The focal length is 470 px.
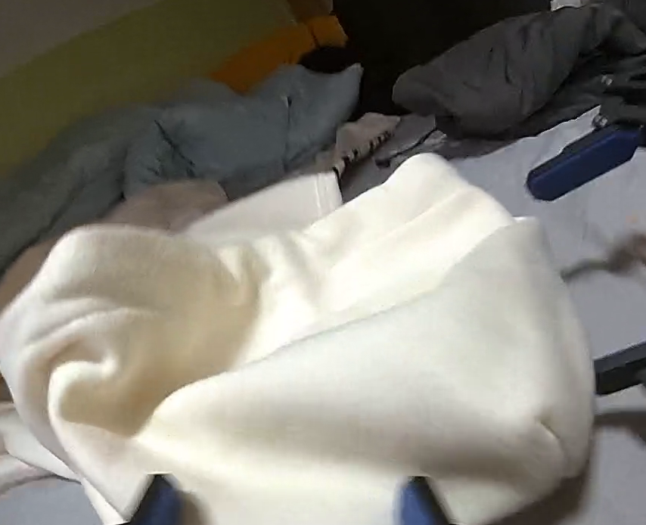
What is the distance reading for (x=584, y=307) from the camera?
0.24 m

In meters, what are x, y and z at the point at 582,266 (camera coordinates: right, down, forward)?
(0.169, -0.005, 0.268)

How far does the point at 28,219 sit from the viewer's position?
2.049 feet

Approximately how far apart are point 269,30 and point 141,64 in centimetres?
42.8

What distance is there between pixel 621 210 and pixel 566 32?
298mm

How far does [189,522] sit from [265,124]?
771mm

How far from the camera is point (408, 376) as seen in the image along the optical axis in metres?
0.12

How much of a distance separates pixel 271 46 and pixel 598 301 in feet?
3.79

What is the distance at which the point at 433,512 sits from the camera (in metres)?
0.09

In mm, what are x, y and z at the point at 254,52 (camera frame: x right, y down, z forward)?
(-171, -585, 1172)

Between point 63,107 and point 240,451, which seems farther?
point 63,107

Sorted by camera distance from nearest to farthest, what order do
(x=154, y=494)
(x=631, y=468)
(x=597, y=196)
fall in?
(x=154, y=494)
(x=631, y=468)
(x=597, y=196)

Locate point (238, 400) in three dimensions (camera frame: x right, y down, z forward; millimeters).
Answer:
(-22, 37, 118)

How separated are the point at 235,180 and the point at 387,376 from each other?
0.72 m

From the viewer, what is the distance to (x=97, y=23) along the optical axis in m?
1.03

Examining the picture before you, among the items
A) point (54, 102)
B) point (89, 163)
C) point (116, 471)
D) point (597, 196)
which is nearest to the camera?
point (116, 471)

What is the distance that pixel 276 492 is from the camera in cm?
11.6

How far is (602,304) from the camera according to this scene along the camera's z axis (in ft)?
0.76

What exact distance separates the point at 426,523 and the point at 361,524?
0.03 m

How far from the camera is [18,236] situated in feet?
1.98

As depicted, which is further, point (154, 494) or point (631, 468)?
point (631, 468)

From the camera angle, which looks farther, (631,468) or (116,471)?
(631,468)

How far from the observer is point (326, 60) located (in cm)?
107.2
